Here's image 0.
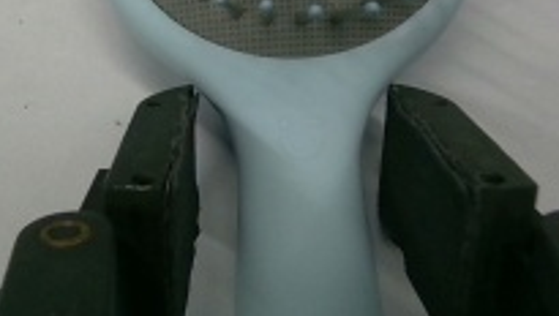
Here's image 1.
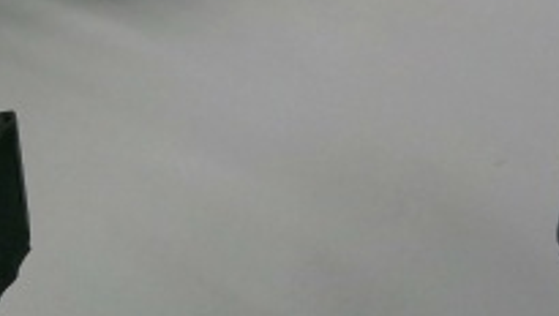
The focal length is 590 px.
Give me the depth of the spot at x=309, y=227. The spot at x=309, y=227 sits about 7.5 inches away.
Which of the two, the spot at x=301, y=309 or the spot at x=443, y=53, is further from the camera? The spot at x=443, y=53 is further away.
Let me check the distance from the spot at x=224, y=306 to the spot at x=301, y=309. 0.8 inches
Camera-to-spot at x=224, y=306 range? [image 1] 6.7 inches.
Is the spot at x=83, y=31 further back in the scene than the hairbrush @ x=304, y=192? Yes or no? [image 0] yes
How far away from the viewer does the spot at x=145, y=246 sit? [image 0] Estimated at 2.8 inches.
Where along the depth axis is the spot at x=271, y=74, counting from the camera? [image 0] That's 3.6 inches.
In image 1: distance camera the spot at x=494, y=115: Its depth is about 9.0 inches.
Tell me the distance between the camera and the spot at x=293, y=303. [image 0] I'd estimate 3.3 inches.
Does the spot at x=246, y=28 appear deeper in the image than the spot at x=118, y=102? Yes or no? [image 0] no
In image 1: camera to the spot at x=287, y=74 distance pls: 9.4 inches, roughly.
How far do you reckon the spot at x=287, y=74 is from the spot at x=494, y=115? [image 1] The distance is about 3.1 inches.
